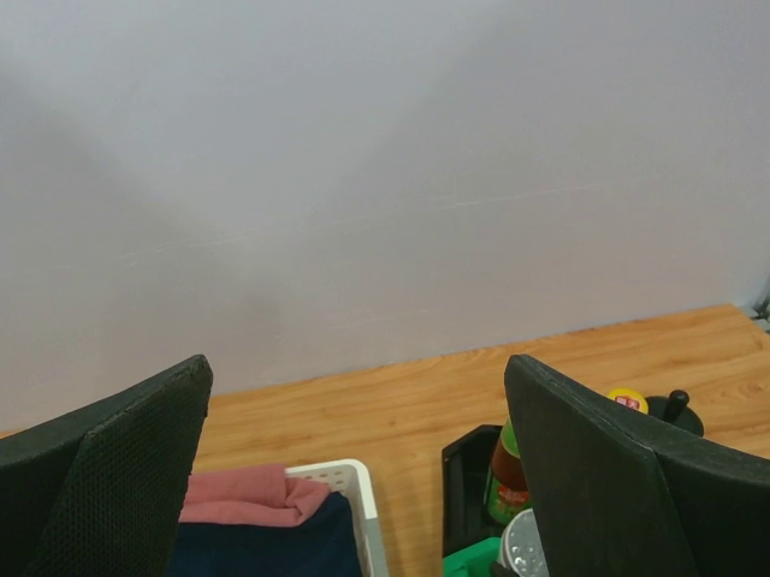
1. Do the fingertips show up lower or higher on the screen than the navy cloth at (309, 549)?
The fingertips are higher in the picture.
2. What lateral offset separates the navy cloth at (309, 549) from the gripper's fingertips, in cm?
Looks like 5 cm left.
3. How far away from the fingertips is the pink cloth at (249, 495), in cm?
Something like 40 cm.
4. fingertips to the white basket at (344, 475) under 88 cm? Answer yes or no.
yes
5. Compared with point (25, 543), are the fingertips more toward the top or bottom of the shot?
The fingertips are closer to the top edge than point (25, 543).
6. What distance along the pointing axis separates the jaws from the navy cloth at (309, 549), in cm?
4 cm.
